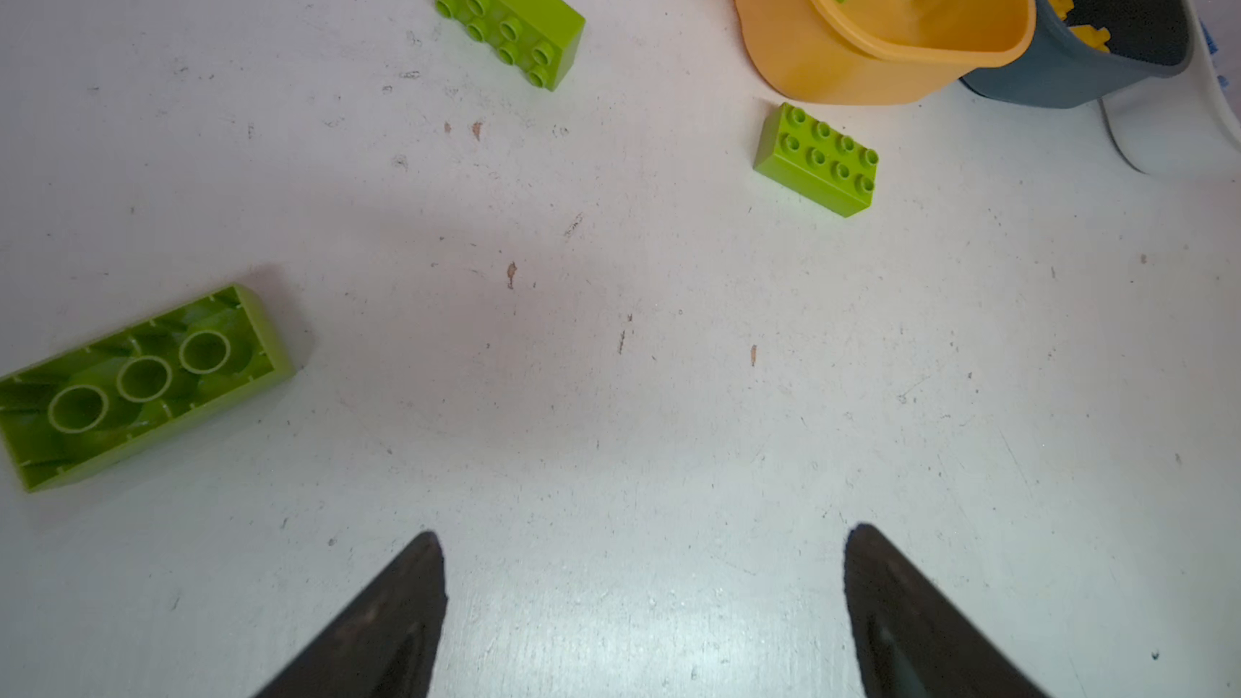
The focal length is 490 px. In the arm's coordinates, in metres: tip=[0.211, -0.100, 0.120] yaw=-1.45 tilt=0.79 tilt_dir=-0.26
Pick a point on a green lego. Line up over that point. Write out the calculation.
Green lego: at (78, 411)
Where the gripper would land: (537, 489)
Offset right in the image: about -0.139 m
Offset up in the image: about 0.028 m
Image right, in the arm's axes = (cos(yaw), sin(yaw)) = (cos(-1.45), sin(-1.45)) = (0.121, -0.993)
Image up, in the arm's axes = (-sin(yaw), cos(yaw)) = (0.993, 0.121)
Move = offset right * image right + offset up * image up = -0.139 * (0.121, -0.993) + 0.028 * (0.993, 0.121) = (0.011, 0.141) m
New position = tip + move = (0.211, -0.100) + (0.011, 0.141) = (0.222, 0.041) m
Length of the move = sqrt(0.011^2 + 0.141^2) = 0.141 m
Lined up before moving (within 0.02 m)? 0.141 >= 0.02, so no
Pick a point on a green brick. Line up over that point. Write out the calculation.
Green brick: at (810, 158)
Where the gripper would land: (537, 489)
Offset right in the image: about 0.128 m
Offset up in the image: about 0.147 m
Image right, in the arm's axes = (cos(yaw), sin(yaw)) = (cos(-1.45), sin(-1.45)) = (0.121, -0.993)
Image up, in the arm's axes = (-sin(yaw), cos(yaw)) = (0.993, 0.121)
Move = offset right * image right + offset up * image up = 0.128 * (0.121, -0.993) + 0.147 * (0.993, 0.121) = (0.161, -0.109) m
New position = tip + move = (0.211, -0.100) + (0.161, -0.109) = (0.372, -0.209) m
Length of the move = sqrt(0.161^2 + (-0.109)^2) = 0.194 m
Lined up before moving (within 0.02 m)? 0.194 >= 0.02, so no
